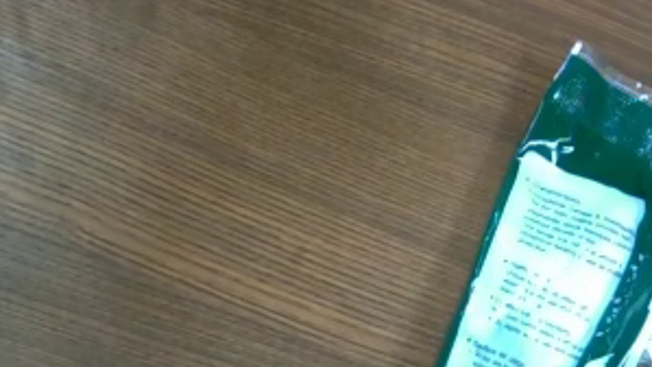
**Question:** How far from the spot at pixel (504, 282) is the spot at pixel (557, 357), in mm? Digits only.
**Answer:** 36

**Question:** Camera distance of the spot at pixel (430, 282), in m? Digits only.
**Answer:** 0.286

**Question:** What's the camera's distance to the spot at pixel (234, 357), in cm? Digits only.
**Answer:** 26.5

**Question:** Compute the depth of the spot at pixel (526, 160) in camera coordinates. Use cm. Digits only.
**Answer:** 29.1

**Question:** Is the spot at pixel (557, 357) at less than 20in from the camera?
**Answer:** yes

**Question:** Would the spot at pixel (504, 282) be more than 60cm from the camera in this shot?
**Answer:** no

